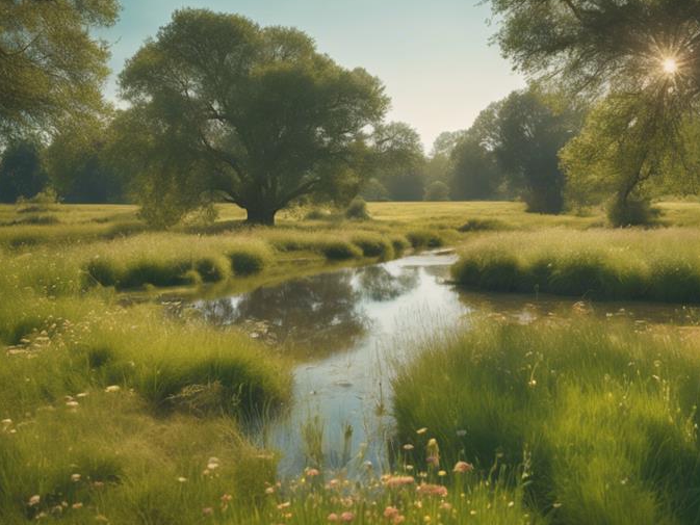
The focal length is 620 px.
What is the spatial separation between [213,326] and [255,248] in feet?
49.4

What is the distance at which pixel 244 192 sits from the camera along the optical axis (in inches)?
1546

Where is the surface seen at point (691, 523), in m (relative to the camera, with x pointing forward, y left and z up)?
(4.38, -2.52, -1.93)

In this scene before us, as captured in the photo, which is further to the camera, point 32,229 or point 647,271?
point 32,229

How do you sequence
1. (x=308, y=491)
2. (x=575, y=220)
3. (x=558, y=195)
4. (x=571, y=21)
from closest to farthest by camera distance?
1. (x=308, y=491)
2. (x=571, y=21)
3. (x=575, y=220)
4. (x=558, y=195)

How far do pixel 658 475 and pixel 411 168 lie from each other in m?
37.3

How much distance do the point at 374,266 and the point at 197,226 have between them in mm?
15251

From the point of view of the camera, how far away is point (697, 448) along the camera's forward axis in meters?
5.25

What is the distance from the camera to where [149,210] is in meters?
35.6

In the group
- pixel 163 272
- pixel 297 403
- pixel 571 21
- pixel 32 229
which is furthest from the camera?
pixel 32 229

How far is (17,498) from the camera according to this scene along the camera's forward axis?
5.13 meters

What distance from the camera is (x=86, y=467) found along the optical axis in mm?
5628

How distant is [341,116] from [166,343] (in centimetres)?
3070

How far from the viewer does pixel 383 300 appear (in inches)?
691

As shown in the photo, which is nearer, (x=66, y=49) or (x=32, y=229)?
(x=66, y=49)

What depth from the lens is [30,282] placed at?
46.5 feet

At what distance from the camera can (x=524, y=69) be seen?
1499 centimetres

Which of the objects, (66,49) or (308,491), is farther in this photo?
(66,49)

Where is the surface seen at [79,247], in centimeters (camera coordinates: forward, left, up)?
(2268, 943, 52)

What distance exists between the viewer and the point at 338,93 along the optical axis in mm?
37858

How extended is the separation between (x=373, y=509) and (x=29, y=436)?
3421mm

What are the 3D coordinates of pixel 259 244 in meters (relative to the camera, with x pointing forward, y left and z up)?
(26.82, 3.81, 0.76)

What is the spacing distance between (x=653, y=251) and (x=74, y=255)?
17403 millimetres
